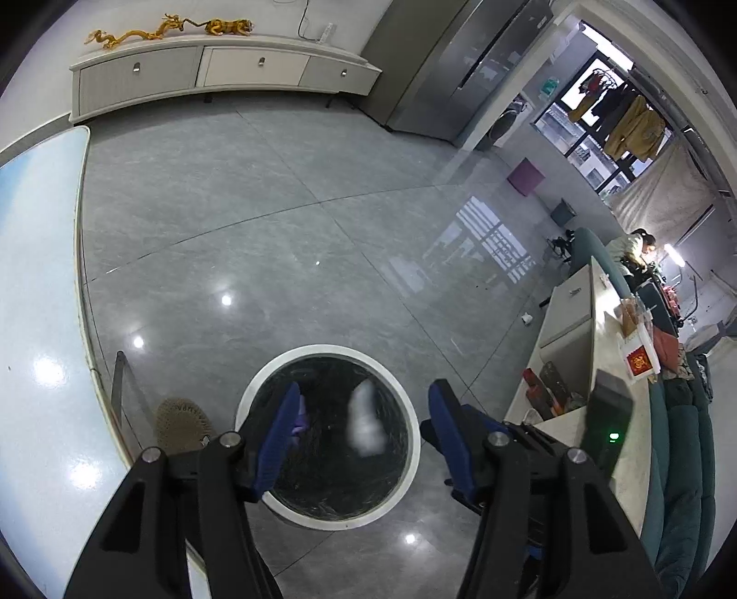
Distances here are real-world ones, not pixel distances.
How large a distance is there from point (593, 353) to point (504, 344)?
54.1 centimetres

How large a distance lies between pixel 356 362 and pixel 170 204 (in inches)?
30.11

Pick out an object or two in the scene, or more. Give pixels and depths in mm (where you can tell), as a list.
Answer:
- person [636,244]
- crumpled clear bag [366,424]
- glossy table [37,323]
- beige cabinet [571,332]: 754 mm
- purple plastic bag [300,417]

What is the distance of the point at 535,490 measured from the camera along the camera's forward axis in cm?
6.2

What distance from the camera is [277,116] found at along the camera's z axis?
120.0 cm

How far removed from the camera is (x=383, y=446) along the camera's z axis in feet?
1.391

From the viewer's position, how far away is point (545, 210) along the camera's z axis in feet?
9.263

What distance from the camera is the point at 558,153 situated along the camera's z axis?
8.470 ft

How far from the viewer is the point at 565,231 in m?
2.852

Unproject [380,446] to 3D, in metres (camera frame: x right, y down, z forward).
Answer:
(0.027, 0.223, 0.427)

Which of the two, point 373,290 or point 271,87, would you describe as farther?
point 271,87

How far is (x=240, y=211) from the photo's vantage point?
78.9cm

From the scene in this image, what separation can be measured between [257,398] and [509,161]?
160.31 inches

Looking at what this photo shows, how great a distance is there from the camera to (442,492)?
623 mm

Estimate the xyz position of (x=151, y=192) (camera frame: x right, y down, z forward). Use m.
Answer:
(-0.690, -0.382, 0.664)

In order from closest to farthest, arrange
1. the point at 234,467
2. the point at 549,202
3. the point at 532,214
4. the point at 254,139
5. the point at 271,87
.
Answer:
the point at 234,467 → the point at 254,139 → the point at 271,87 → the point at 532,214 → the point at 549,202

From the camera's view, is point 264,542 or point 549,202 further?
point 549,202

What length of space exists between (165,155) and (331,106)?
1235 millimetres
